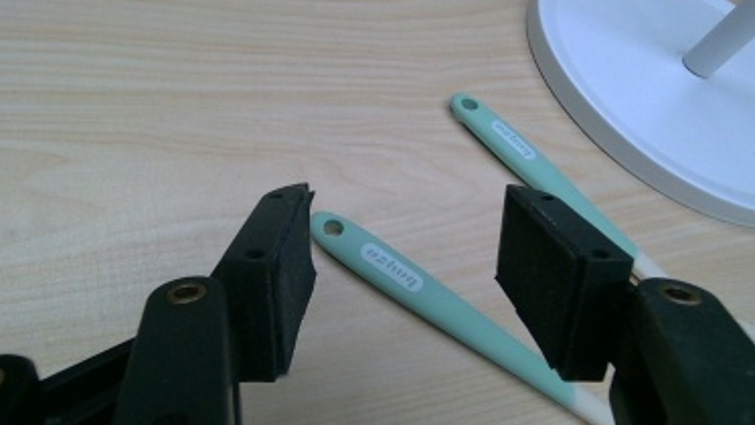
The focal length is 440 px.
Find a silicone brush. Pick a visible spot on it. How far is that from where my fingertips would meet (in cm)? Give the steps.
Where the fingertips would meet: at (417, 228), depth ≈ 11.2 cm
Silicone brush: at (359, 249), depth ≈ 15.3 cm
Forward = object depth - fingertip depth = 15.3 - 11.2 = 4.1 cm
Right of the fingertips ≈ -1.6 cm
Down from the fingertips ≈ 0.8 cm
Total distance = sqrt(forward^2 + right^2 + down^2) = sqrt(4.1^2 + (-1.6)^2 + 0.8^2) = 4.5 cm
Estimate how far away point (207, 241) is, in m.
0.149
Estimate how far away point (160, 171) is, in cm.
15.7
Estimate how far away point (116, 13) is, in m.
0.188
